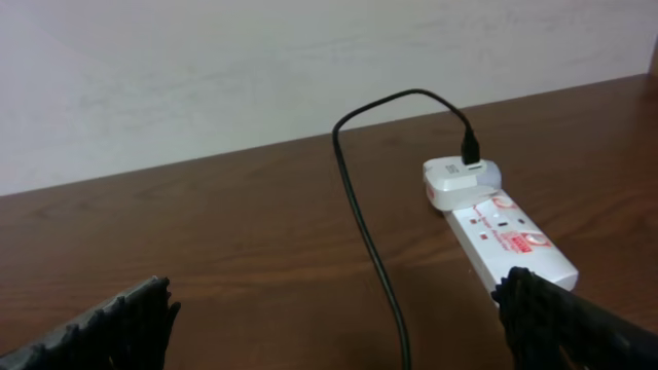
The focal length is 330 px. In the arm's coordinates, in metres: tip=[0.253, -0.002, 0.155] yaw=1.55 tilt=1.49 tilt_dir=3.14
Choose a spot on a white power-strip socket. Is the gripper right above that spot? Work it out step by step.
White power-strip socket: pixel (504, 241)
Where the gripper would land: below the picture
Error right in the picture ≈ 0.129 m
Error up in the picture ≈ 0.162 m
Picture right, in the arm's axes = (cos(yaw), sin(yaw)) = (cos(1.55), sin(1.55)) = (0.021, 1.000)
Picture up, in the arm's axes = (-sin(yaw), cos(yaw)) = (-1.000, 0.021)
Move = error right · picture right + error up · picture up = 0.129 · (0.021, 1.000) + 0.162 · (-1.000, 0.021) = (-0.159, 0.132) m
Target = tip + move = (0.253, -0.002) + (-0.159, 0.132) = (0.094, 0.130) m
Distance to move = √((-0.159)² + 0.132²) = 0.207 m
Lined up (within 0.02 m)? 0.207 ≥ 0.02, so no
